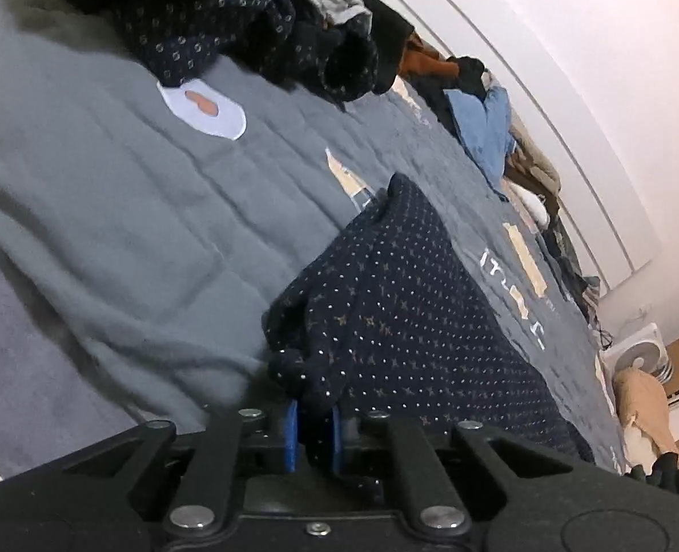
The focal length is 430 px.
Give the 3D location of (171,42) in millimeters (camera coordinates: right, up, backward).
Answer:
(-103, 148, -224)

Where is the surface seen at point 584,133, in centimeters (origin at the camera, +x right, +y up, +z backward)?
(109.0, 63.5, -159.0)

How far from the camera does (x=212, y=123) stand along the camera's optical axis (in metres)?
0.248

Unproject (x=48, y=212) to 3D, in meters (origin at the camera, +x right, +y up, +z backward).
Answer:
(-0.114, 0.026, -0.138)

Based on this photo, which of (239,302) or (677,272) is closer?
(239,302)

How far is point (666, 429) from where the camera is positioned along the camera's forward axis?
4.556 ft

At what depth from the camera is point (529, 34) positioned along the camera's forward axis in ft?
4.888

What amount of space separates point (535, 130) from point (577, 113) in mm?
224

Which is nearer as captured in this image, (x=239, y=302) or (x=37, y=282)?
(x=37, y=282)

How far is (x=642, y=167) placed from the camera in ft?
5.182

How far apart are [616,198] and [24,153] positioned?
2098 mm

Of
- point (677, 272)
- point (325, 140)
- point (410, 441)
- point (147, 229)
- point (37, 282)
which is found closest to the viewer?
point (410, 441)

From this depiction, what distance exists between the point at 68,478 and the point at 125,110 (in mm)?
194

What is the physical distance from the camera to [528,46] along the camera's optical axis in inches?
59.55

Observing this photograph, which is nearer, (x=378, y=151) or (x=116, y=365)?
(x=116, y=365)

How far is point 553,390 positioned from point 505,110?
966mm

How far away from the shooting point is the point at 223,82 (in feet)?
0.949

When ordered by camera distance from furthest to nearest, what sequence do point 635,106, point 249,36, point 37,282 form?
1. point 635,106
2. point 249,36
3. point 37,282

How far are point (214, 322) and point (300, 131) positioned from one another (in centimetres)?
21.2

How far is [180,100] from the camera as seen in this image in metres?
0.236

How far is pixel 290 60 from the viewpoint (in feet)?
1.089

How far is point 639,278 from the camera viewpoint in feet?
5.893

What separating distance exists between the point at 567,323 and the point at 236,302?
3.404ft
